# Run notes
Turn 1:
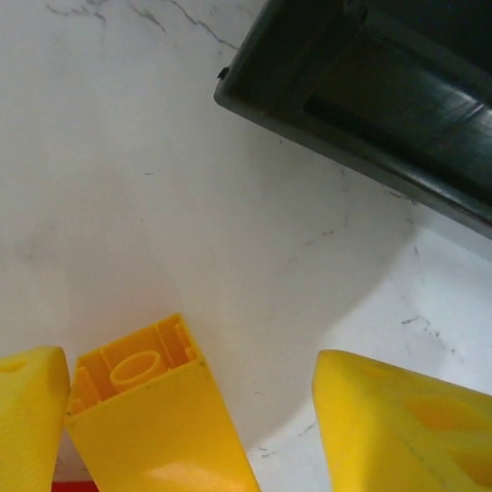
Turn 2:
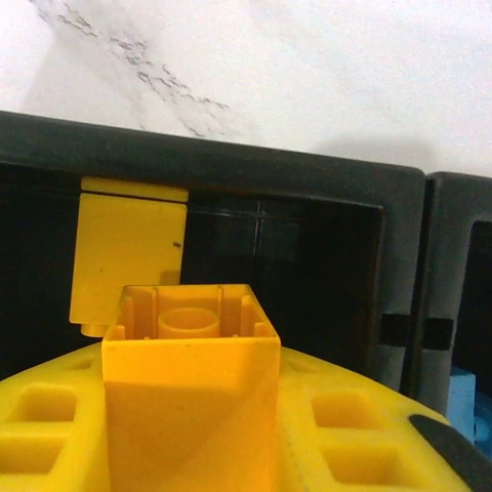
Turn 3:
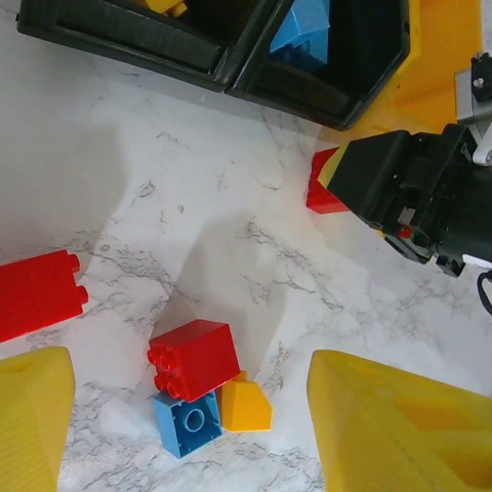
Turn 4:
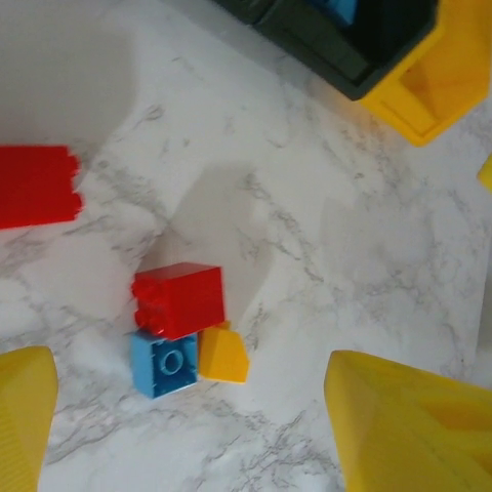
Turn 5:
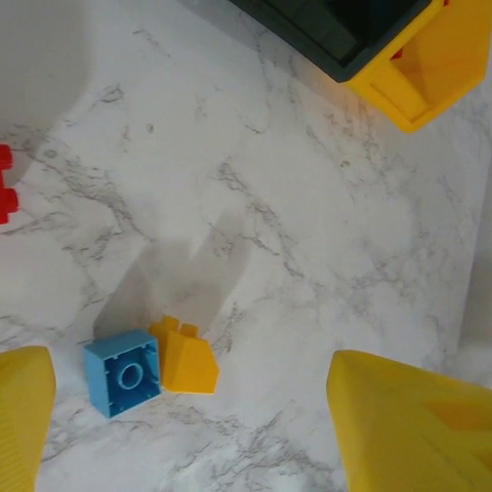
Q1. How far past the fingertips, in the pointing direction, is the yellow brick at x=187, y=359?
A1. 3.2 in

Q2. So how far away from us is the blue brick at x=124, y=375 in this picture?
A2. 7.8 in

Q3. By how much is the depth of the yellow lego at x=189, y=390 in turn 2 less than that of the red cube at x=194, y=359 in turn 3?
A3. 5.9 in

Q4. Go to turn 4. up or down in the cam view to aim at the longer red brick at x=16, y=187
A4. up

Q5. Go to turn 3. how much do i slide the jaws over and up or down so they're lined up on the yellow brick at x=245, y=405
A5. right: 1.3 in, down: 5.0 in

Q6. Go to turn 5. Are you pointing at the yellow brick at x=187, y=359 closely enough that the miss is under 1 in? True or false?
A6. false

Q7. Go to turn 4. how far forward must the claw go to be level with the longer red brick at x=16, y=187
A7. 2.9 in

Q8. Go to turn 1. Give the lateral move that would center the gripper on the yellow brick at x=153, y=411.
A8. left: 0.3 in

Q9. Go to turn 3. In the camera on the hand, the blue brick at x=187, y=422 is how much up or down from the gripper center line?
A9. down: 5.0 in

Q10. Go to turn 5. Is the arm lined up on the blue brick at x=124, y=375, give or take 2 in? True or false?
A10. false

